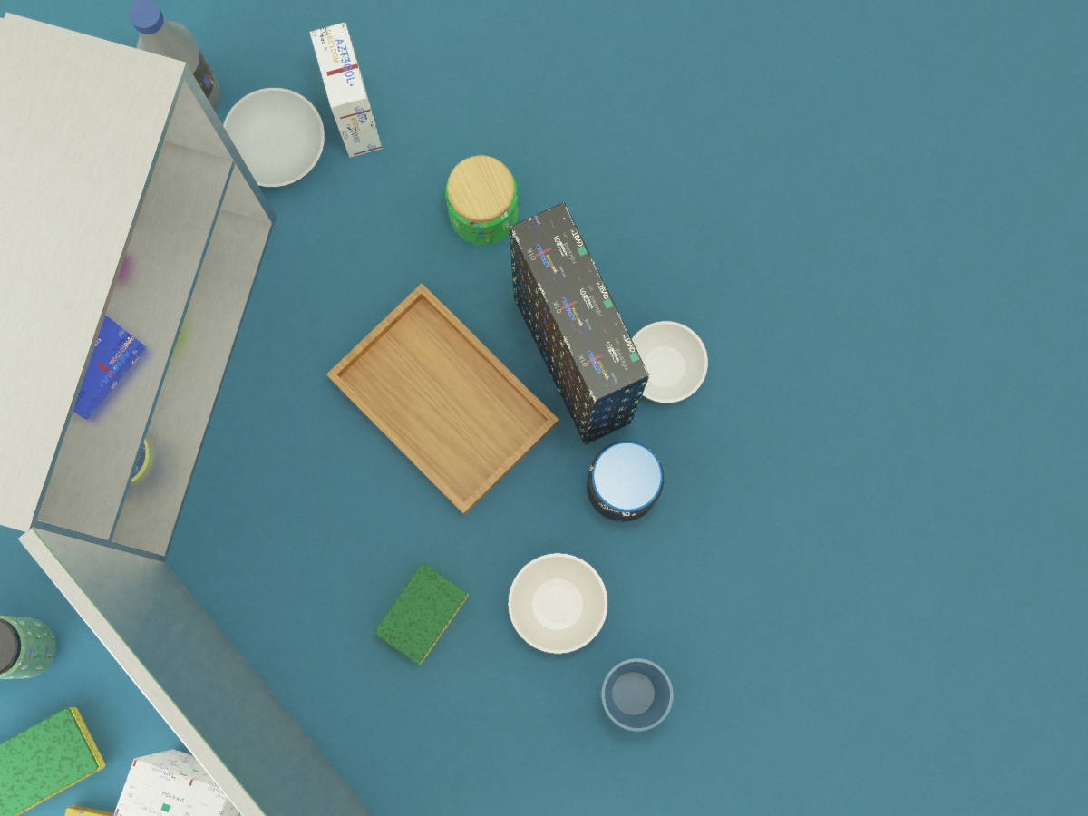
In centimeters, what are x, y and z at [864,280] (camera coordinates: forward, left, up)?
(179.7, -34.9, 13.9)

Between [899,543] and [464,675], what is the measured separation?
18.96 inches

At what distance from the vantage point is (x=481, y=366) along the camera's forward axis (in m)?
1.78

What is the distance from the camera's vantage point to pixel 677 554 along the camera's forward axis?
175.1cm

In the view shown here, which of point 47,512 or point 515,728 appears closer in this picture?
point 47,512

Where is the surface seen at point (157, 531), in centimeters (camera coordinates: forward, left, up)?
(174.2, 40.8, -13.1)

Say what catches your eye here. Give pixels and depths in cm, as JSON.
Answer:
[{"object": "jar", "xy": [625, 481], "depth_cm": 166.1}, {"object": "bowl", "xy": [558, 603], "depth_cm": 173.9}]

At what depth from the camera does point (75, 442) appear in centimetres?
152.5

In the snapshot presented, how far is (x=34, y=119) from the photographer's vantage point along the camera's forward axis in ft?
4.38

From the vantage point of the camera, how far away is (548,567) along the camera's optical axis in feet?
5.68

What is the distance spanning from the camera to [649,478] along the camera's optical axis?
1.66m

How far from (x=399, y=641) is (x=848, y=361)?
565 mm

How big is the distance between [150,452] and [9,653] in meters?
0.26

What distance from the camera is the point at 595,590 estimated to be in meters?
1.73

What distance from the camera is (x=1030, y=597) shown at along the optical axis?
1745mm

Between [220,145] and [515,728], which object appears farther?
[515,728]

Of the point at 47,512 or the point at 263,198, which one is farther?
the point at 263,198

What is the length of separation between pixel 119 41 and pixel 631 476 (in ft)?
2.48
